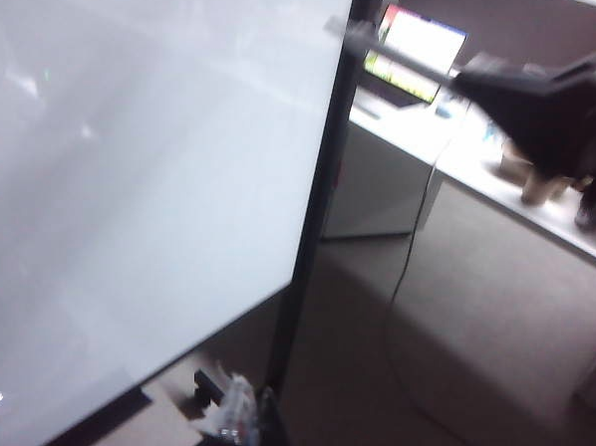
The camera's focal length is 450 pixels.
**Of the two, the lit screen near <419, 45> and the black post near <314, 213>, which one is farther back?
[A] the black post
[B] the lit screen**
[B] the lit screen

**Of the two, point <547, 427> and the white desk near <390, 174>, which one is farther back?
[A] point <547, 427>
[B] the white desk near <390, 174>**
[B] the white desk near <390, 174>

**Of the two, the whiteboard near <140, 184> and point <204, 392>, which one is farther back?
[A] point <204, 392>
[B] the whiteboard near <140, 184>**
[A] point <204, 392>

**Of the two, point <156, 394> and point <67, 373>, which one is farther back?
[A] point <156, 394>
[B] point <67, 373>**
[A] point <156, 394>

